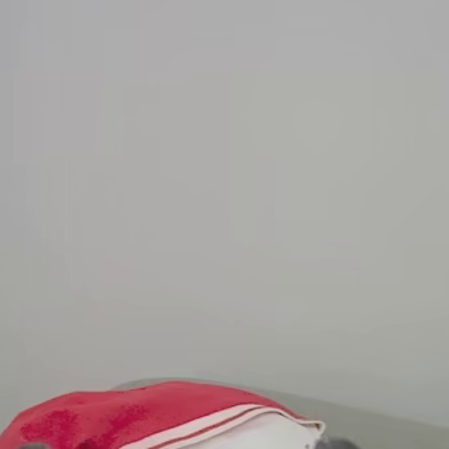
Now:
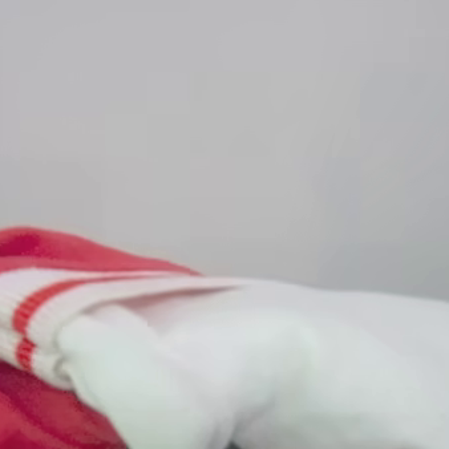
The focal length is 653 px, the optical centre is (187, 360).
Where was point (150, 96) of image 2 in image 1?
[141, 197]
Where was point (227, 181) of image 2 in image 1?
[178, 258]
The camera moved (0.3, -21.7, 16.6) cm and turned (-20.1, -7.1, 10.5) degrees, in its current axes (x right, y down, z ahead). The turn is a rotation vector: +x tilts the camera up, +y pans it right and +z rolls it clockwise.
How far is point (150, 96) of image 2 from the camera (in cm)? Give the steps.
Match in image 1: (141, 197)
Lens distortion: small
With the camera's turn undone = (141, 197) rotated by (20.1, 7.1, -10.5) degrees = (164, -74)
Shift in y = -74 − 96 = -170 px
Pixels from centre = -74 − 360 = -434 px
Depth = (focal length × move down − pixels from centre × move ahead) / shift = (653 × (-21.7) − (-434) × 16.6) / (-170) = (-14170.1 − (-7204.4)) / (-170) = -6965.7 / (-170) = 41.0 cm
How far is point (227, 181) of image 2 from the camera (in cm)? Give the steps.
Match in image 1: (178, 258)
Lens distortion: small
With the camera's turn undone = (178, 258) rotated by (20.1, 7.1, -10.5) degrees = (220, -6)
Shift in y = -6 − 181 = -187 px
Pixels from centre = -6 − 360 = -366 px
Depth = (focal length × move down − pixels from centre × move ahead) / shift = (653 × (-21.7) − (-366) × 16.6) / (-187) = (-14170.1 − (-6075.6)) / (-187) = -8094.5 / (-187) = 43.3 cm
